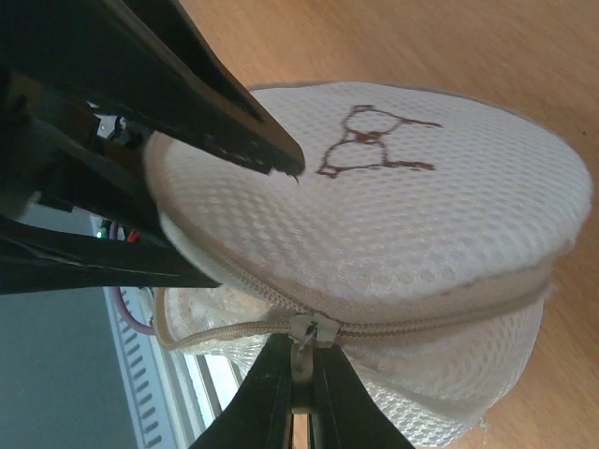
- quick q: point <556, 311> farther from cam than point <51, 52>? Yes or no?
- Yes.
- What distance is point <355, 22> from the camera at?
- ~11.6 in.
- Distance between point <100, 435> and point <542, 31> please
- ~17.8 in.
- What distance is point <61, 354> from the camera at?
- ~14.4 in.
